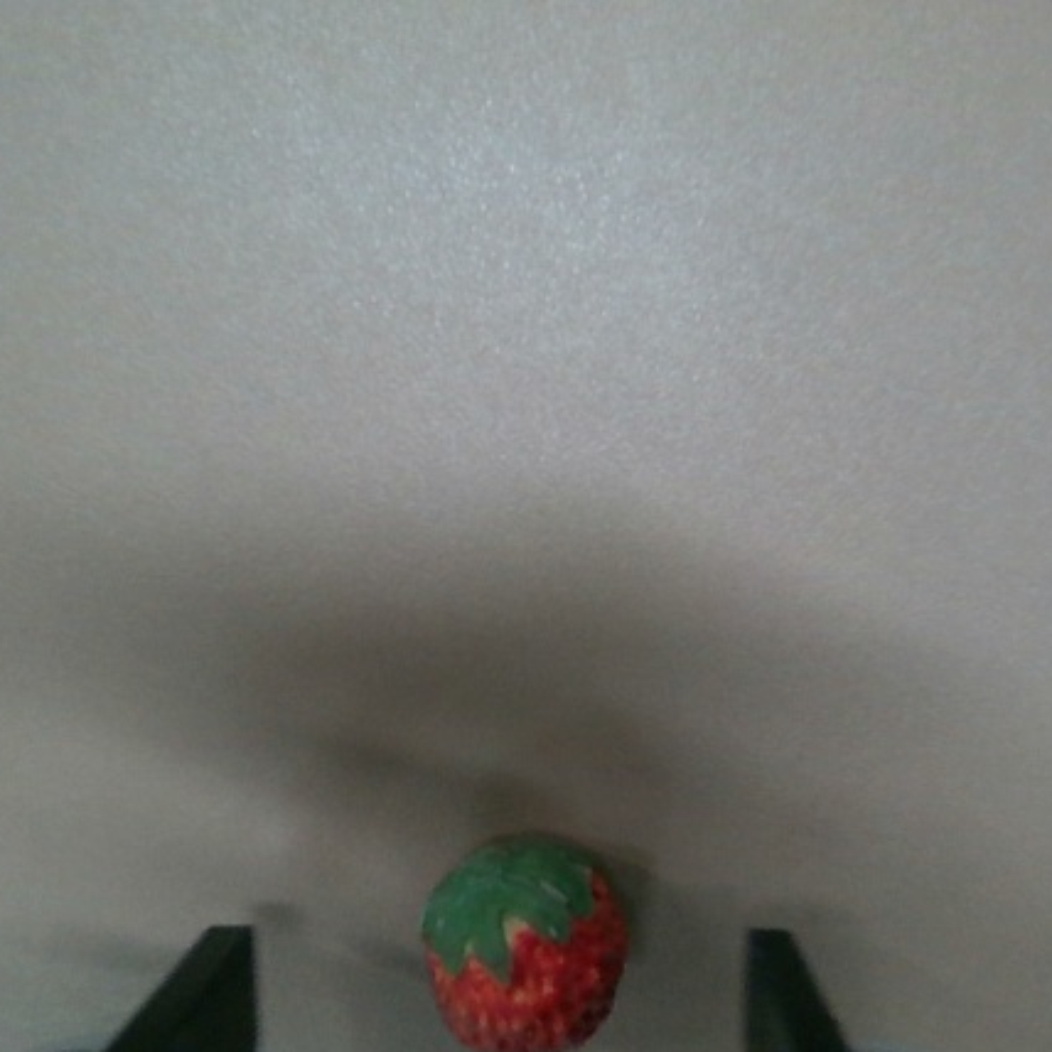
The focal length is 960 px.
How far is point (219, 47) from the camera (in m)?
0.135
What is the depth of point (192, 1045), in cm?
12.8
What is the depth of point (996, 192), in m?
0.144
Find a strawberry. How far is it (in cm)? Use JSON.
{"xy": [522, 927], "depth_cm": 13.4}
